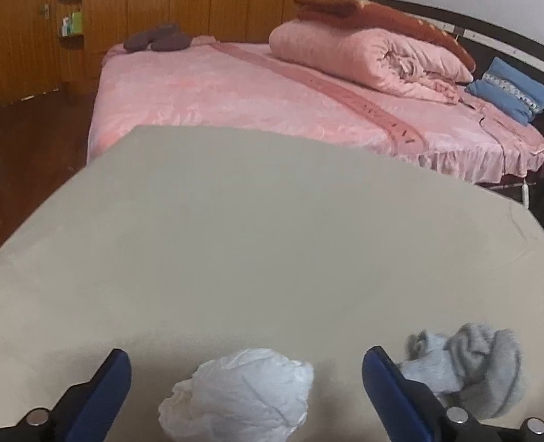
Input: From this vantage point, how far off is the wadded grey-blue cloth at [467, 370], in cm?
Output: Its depth is about 12.2 cm.
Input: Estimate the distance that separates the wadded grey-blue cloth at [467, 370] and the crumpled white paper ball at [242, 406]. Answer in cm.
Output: Approximately 11.4 cm.
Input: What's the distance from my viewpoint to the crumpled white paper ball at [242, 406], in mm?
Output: Looks like 90 mm.
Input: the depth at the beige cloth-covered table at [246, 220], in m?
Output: The camera is 0.234 m from the beige cloth-covered table at [246, 220].
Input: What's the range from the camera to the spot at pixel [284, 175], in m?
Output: About 0.293 m from the camera.
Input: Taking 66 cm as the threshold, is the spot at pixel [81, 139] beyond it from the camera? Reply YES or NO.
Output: YES
